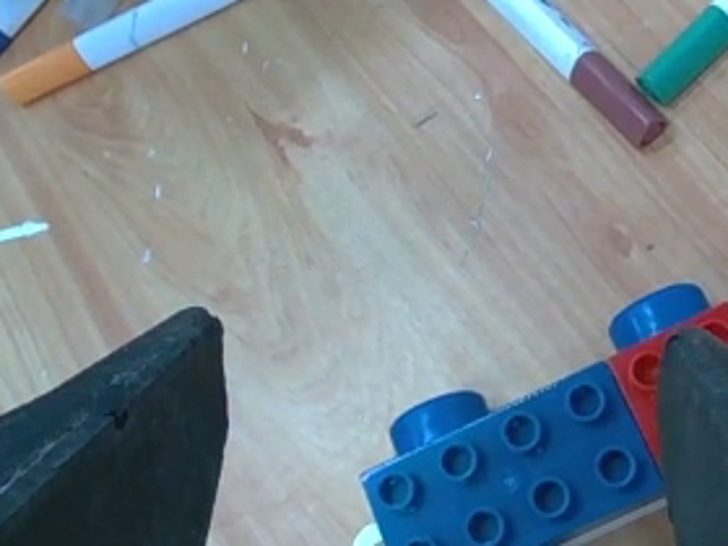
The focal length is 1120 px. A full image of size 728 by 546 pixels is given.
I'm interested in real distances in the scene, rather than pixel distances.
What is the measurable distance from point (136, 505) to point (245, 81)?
0.26m

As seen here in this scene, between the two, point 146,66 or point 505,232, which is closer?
point 505,232

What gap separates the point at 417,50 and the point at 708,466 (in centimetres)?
25.2

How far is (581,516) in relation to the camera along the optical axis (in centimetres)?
24.5

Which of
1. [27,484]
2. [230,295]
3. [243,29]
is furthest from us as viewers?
[243,29]

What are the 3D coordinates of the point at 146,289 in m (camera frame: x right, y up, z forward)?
(-0.066, -0.005, 0.354)

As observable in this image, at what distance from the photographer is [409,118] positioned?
0.34 m

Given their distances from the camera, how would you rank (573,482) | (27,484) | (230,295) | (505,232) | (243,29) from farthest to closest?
(243,29) → (230,295) → (505,232) → (573,482) → (27,484)

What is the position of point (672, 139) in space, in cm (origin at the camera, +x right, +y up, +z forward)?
(8.8, 3.8, 31.0)

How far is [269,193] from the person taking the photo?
0.35 metres

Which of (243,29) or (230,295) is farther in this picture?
(243,29)

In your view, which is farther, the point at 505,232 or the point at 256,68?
the point at 256,68

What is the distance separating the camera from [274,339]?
0.34 meters

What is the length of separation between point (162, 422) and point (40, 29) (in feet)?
1.00

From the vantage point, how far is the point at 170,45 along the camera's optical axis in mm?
377

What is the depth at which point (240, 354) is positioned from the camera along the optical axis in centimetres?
33.7

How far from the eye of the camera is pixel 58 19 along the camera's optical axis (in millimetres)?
397

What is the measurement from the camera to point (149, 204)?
36.2 centimetres

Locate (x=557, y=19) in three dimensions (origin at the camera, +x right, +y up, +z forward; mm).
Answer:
(57, 75, 321)

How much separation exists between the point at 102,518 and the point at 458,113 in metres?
0.24

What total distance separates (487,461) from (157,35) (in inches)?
7.66

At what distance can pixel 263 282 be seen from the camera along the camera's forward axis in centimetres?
34.1

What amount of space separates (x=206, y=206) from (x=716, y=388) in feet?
0.85
